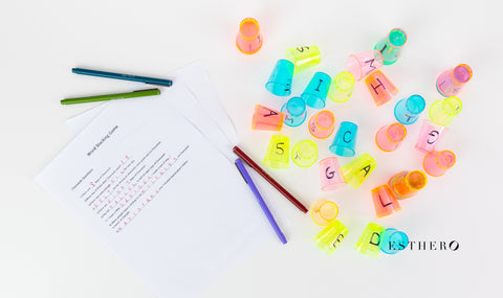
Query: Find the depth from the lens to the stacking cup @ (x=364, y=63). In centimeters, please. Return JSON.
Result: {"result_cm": 71.5}
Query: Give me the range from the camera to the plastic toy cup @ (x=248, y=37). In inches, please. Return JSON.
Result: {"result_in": 27.2}
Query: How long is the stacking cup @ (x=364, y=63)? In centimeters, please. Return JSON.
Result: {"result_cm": 4.7}
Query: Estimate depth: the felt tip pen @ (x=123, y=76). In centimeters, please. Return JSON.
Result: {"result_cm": 70.3}
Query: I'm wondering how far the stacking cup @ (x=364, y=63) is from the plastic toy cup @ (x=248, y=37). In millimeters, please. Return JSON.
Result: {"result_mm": 153}
